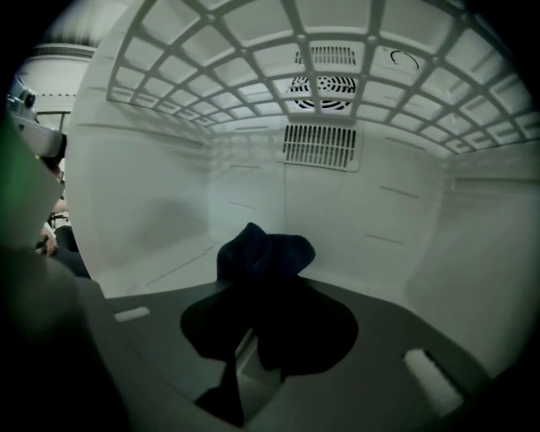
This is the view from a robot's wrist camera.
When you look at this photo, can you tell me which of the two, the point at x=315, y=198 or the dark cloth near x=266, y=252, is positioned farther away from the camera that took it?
The point at x=315, y=198
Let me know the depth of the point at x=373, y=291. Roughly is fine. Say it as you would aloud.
Five inches
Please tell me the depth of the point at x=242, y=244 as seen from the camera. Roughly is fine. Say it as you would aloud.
Four inches
